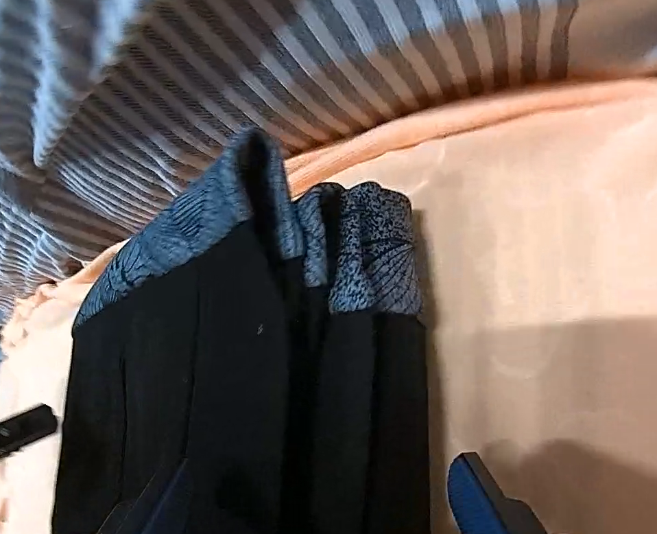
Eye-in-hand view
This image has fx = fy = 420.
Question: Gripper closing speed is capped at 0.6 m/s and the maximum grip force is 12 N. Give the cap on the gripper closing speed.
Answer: 0.6 m/s

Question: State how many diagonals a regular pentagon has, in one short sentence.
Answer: A regular pentagon has five diagonals.

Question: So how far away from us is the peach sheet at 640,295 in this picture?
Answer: 0.118 m.

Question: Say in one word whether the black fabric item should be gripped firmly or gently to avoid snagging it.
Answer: Gently

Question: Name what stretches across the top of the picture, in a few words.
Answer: A grey striped cloth

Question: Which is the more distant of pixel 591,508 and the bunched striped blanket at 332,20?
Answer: The bunched striped blanket at 332,20.

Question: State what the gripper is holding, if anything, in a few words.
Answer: Nothing is being held

